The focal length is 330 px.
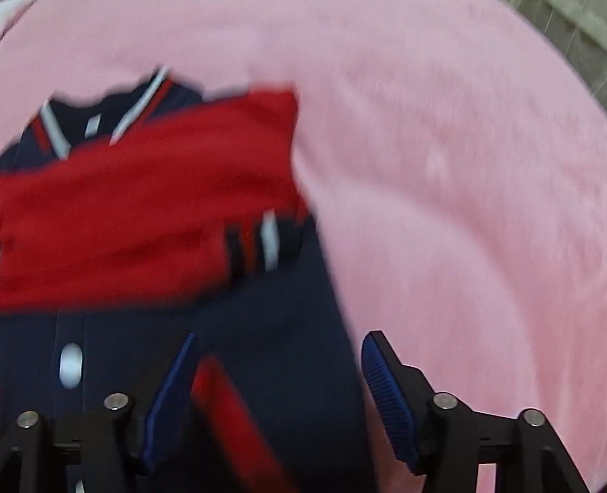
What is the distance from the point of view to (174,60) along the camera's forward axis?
1.166 feet

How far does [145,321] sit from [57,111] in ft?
1.009

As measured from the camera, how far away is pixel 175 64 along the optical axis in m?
0.352

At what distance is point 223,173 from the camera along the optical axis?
0.237 m

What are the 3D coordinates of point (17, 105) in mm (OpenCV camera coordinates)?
(-432, -223, 314)

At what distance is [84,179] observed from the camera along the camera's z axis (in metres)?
0.229

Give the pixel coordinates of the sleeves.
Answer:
(129, 223)

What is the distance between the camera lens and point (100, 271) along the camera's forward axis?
208 millimetres

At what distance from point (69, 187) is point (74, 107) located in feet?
0.510

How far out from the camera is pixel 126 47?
37.1cm

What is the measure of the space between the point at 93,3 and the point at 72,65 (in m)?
0.315

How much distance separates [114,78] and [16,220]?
239 mm

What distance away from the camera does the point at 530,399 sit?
188mm

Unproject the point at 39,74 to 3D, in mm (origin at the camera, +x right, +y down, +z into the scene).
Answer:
(-432, -296, 347)

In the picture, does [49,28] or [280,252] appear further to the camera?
[49,28]

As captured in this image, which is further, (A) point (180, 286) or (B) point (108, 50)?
(B) point (108, 50)

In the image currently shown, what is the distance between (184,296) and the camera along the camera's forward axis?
0.209m

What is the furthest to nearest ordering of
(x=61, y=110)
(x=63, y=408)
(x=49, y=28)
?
1. (x=49, y=28)
2. (x=61, y=110)
3. (x=63, y=408)
